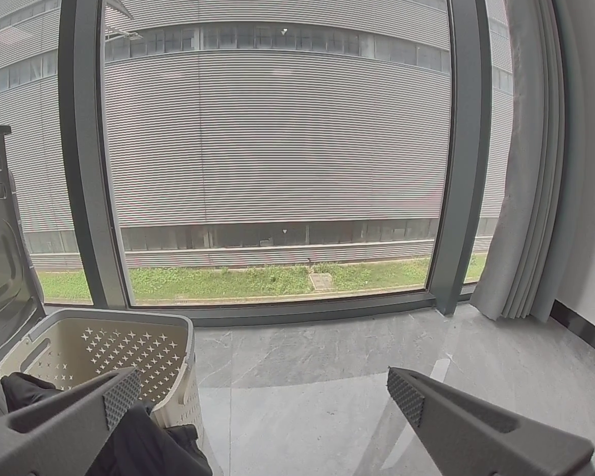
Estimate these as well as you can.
Work out how much farther point x=194, y=250 lies from the camera than the basket located at x=107, y=349 does. I need it in centimeters. Reply in plain English. 46.3 centimeters farther.
Would you say point x=344, y=293 sits under 80 centimeters away from the camera? Nope.
Quick one: point x=450, y=224 or point x=467, y=109, which is farther out from the camera? Reply in plain English. Point x=450, y=224 is further away.
Quick one: depth of point x=408, y=212, in centimeters? Reply in plain English. The depth is 112.7 centimeters.
